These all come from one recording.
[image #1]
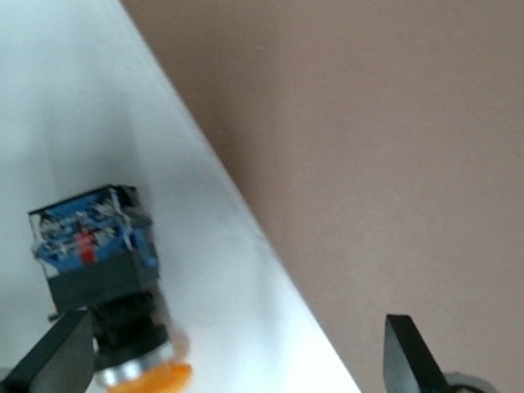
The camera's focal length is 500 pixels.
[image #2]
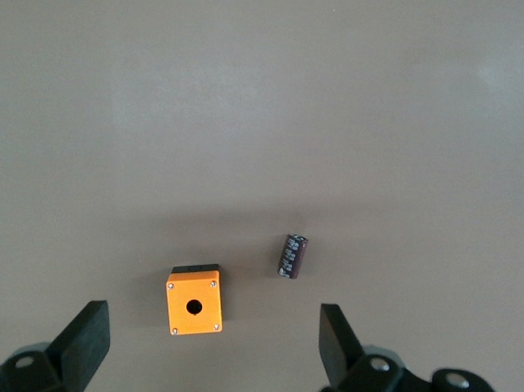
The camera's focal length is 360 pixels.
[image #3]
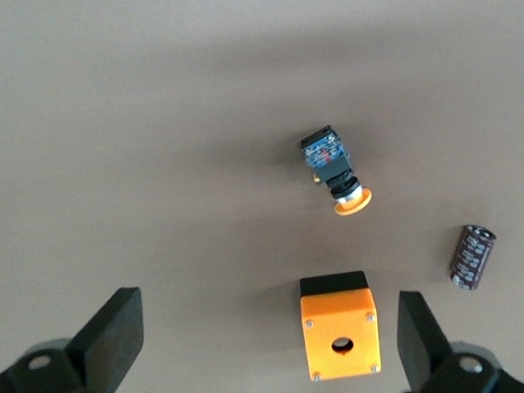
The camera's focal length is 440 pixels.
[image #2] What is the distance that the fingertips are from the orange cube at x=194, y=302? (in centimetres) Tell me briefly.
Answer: 36.3 cm away.
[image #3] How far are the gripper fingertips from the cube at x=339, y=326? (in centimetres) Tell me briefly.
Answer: About 28.4 cm straight-line.
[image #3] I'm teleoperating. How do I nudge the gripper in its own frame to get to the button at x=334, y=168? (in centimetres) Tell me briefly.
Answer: Looks like 4.2 cm right, 0.8 cm up and 24.2 cm forward.
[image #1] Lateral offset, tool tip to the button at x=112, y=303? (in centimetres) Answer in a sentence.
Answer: My estimate is 4.9 cm left.
